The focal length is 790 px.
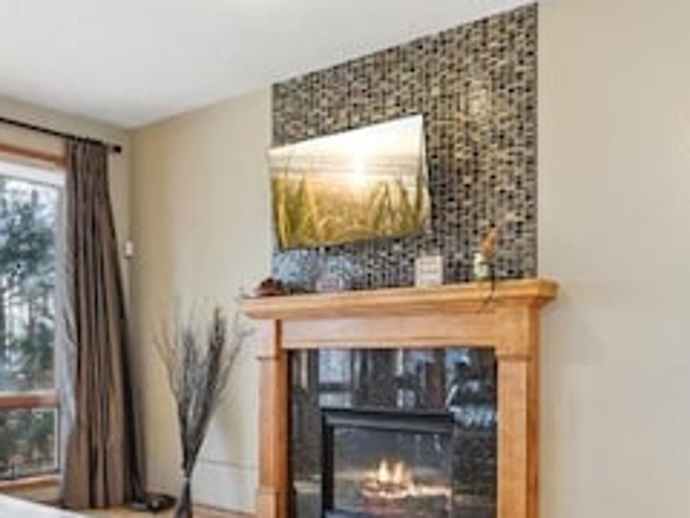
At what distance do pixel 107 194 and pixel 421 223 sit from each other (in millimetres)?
2472

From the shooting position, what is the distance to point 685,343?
363cm

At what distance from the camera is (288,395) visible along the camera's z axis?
481 cm

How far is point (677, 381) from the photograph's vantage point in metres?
3.64

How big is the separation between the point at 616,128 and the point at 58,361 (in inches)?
147

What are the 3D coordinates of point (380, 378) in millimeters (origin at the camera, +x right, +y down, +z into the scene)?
(173, 686, 4451)

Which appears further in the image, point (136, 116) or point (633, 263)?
point (136, 116)

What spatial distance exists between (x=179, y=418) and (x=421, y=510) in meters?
1.84

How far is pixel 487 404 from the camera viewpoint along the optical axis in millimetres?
4042

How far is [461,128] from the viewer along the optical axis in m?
4.37

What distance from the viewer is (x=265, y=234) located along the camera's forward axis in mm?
5107

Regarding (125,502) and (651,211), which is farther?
(125,502)

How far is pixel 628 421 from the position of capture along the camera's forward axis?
3738mm

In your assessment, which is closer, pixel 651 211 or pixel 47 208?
pixel 651 211

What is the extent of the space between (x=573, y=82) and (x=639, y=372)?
1389 millimetres

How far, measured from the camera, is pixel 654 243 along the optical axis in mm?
3753

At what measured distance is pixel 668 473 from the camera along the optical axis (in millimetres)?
3616

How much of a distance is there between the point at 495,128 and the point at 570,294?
0.94 meters

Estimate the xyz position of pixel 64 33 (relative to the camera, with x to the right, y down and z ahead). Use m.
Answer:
(-1.49, -1.17, 4.11)

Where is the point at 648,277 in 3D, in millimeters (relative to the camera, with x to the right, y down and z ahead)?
(1314, 108, 3751)

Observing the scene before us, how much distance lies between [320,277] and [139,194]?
6.03 ft
